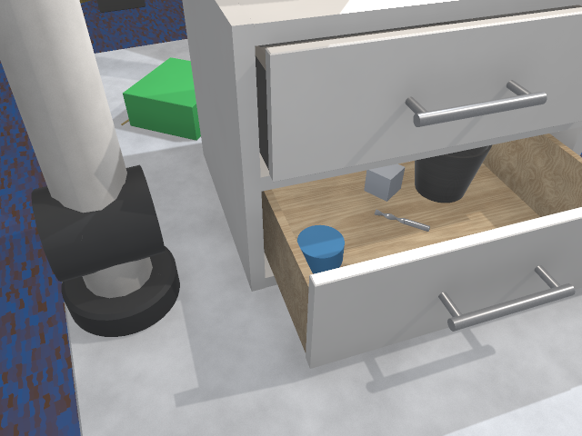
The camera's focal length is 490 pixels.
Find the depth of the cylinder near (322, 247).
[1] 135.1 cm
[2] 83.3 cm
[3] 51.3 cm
3
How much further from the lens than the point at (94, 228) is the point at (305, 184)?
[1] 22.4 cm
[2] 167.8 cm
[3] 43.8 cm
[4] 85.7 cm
1
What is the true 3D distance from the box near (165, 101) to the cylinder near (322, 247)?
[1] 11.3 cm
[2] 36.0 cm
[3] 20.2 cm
2
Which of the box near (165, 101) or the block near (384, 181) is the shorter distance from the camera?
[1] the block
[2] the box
1
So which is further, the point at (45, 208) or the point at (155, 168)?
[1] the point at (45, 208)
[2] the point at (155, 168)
2
